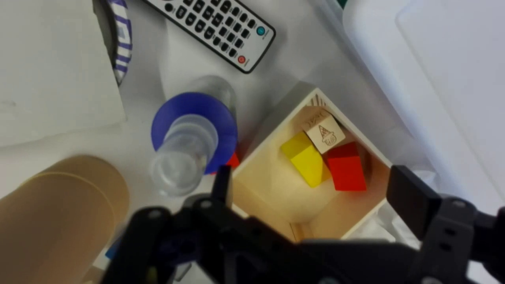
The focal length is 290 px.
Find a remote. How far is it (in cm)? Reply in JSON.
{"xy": [221, 31], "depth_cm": 25.3}
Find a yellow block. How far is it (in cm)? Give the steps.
Position in the image: (309, 163)
Edge pixels: (290, 138), (321, 181)
Span in the image = √((321 - 290)² + (181 - 138)²) = 53 px
Actual span ≈ 5.7 cm
Distance = focal length × actual span / span in the image = 290 × 5.7 / 53 = 31.2 cm
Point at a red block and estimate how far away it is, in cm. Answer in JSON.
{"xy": [348, 169], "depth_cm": 29.5}
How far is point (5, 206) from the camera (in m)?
0.205
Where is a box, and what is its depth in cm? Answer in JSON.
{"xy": [292, 197], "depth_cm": 33.5}
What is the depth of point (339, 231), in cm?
30.3
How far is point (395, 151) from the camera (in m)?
0.330
